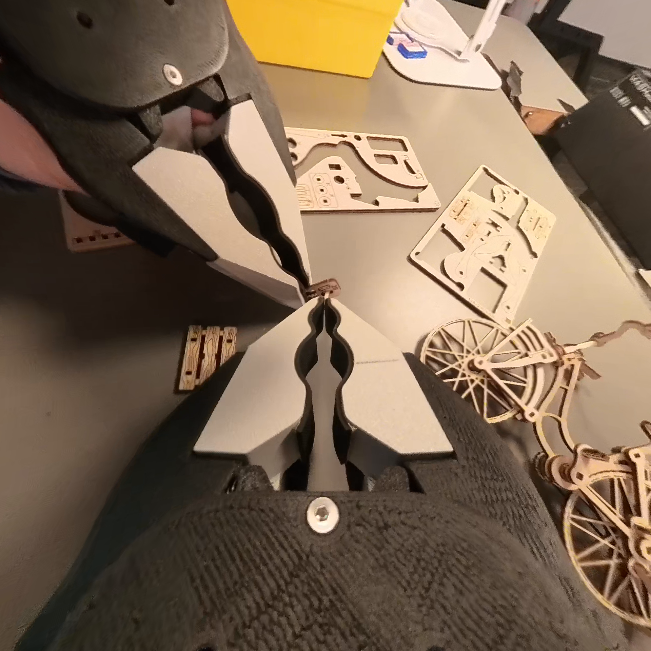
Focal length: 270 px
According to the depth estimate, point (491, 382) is 0.168 m from the camera.
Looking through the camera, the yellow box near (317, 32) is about 0.247 m away.
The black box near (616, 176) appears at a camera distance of 0.343 m.
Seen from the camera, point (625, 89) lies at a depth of 0.347 m.
